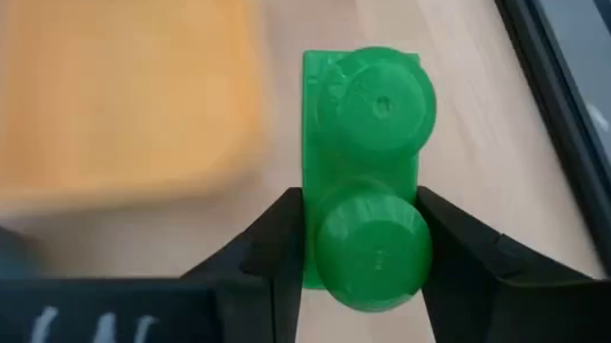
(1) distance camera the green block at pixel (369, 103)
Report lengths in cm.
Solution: Looks like 7.8 cm.
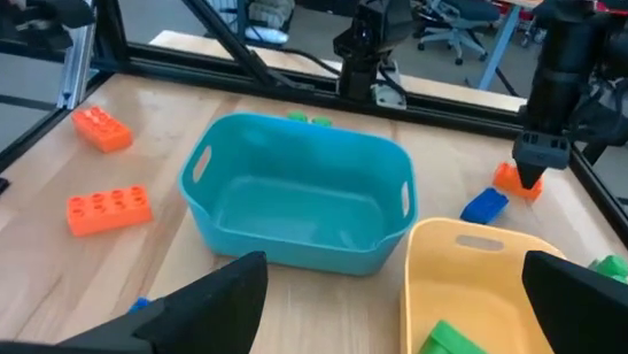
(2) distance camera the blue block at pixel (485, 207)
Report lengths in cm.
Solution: Looks like 43.8 cm.
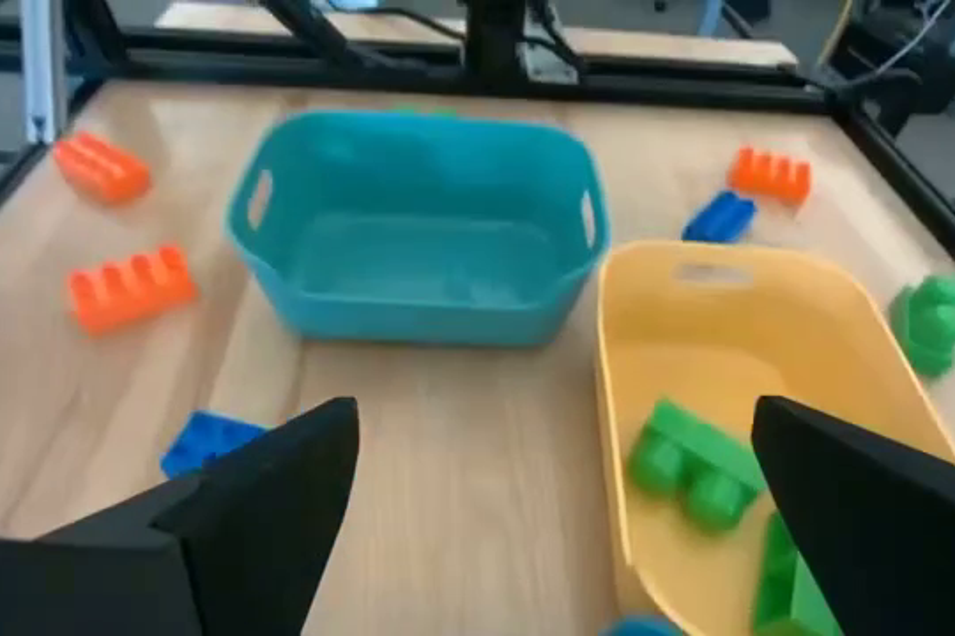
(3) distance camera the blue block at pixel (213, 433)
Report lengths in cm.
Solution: Looks like 26.9 cm.
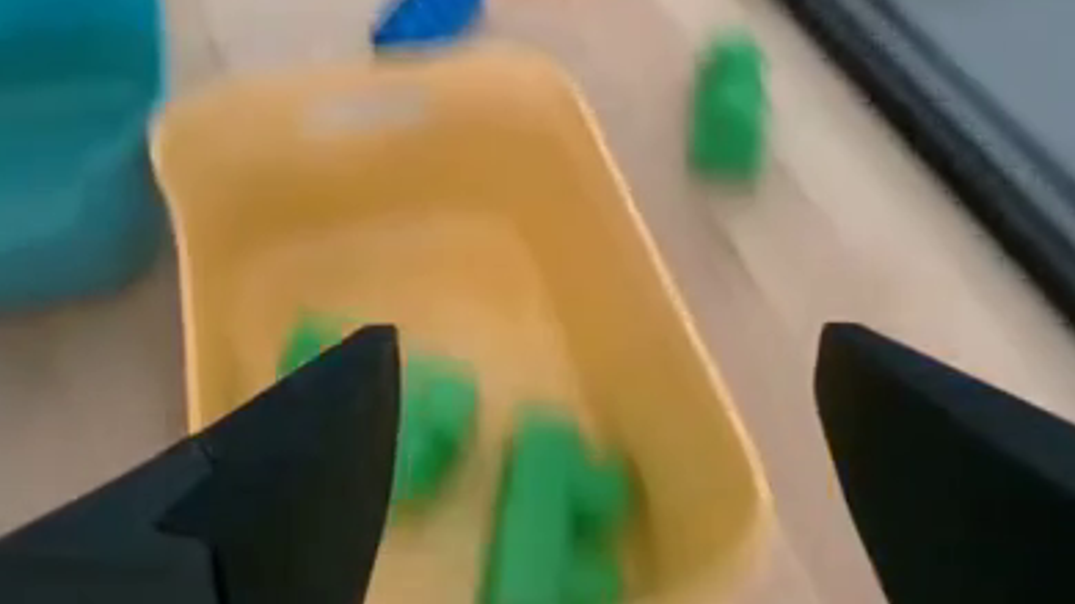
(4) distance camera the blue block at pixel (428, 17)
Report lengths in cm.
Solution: Looks like 42.0 cm.
